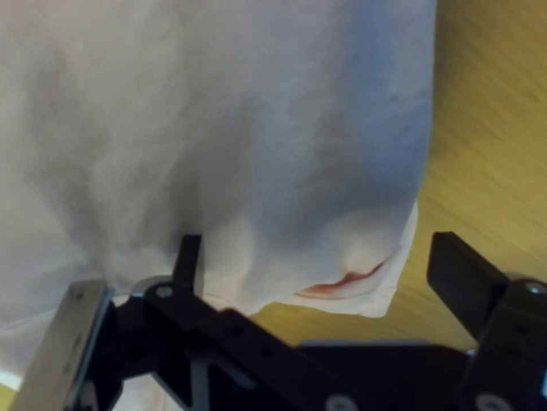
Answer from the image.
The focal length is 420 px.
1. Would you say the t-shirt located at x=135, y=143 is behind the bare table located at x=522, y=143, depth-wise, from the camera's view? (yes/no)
no
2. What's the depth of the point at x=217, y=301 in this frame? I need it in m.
0.180 metres
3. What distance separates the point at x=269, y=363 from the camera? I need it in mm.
82 millimetres
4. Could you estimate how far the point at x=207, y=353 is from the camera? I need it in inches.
3.5 inches
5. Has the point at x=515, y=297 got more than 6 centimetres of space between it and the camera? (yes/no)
yes
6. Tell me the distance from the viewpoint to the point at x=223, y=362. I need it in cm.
8.6 centimetres
